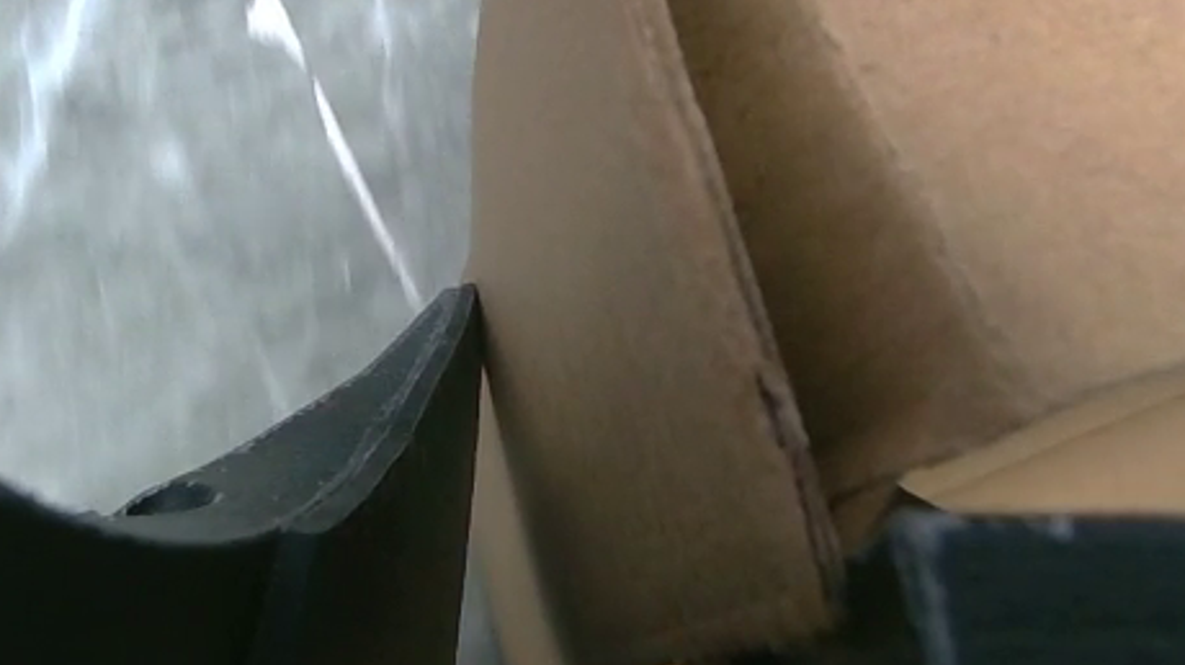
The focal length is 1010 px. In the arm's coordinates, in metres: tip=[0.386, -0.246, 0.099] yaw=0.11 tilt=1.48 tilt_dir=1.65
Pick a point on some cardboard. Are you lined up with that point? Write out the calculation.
Cardboard: at (962, 37)
Spot straight below the gripper: (577, 319)
Error right in the image ≈ -0.008 m (measured in the arm's xy plane; from this camera angle, the point appears right of the landing spot)
Error up in the image ≈ -0.025 m (measured in the arm's xy plane; from this camera angle, the point appears above the landing spot)
Image right, in the arm's axes = (cos(yaw), sin(yaw)) = (cos(0.11), sin(0.11)) = (0.994, 0.110)
Image up, in the arm's axes = (-sin(yaw), cos(yaw)) = (-0.110, 0.994)
Move = error right × image right + error up × image up = -0.008 × (0.994, 0.110) + (-0.025) × (-0.110, 0.994) = (-0.005, -0.026) m
New position = tip + move = (0.386, -0.246) + (-0.005, -0.026) = (0.381, -0.272) m
Distance to move = √((-0.005)² + (-0.026)²) = 0.026 m
Lined up (within 0.02 m)? 0.026 ≥ 0.02, so no
